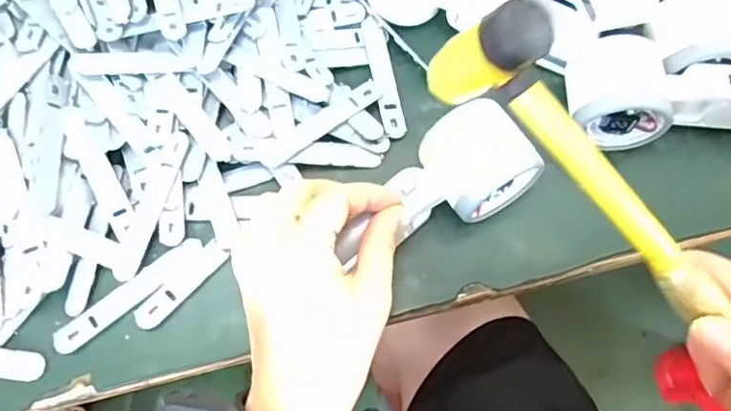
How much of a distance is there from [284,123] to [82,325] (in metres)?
0.169

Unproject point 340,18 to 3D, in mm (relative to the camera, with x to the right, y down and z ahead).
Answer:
(-19, -136, 423)

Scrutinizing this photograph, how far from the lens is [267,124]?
1.248 ft

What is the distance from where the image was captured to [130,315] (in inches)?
13.59

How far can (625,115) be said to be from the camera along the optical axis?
0.355 meters

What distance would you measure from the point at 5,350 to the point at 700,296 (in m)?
0.361

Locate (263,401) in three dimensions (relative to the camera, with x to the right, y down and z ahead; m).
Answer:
(-0.047, 0.090, 0.273)

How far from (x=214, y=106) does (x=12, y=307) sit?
168 mm

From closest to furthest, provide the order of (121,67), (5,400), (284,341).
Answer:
1. (284,341)
2. (5,400)
3. (121,67)

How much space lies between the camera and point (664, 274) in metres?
0.242

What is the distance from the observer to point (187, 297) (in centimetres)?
35.1

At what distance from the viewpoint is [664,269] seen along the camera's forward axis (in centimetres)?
24.1

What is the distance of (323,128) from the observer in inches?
15.10

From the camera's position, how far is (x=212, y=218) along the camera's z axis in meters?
0.363

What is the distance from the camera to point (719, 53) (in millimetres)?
367

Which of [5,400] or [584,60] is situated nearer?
[5,400]

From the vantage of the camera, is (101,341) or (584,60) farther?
(584,60)

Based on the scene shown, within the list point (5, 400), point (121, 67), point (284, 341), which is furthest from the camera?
point (121, 67)

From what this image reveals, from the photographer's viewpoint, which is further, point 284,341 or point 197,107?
point 197,107

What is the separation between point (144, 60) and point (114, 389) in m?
0.202

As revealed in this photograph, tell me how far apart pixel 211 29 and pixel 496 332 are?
1.085ft

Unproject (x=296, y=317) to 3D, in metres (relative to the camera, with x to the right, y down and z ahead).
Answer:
(-0.031, 0.051, 0.270)

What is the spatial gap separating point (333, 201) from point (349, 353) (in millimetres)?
74
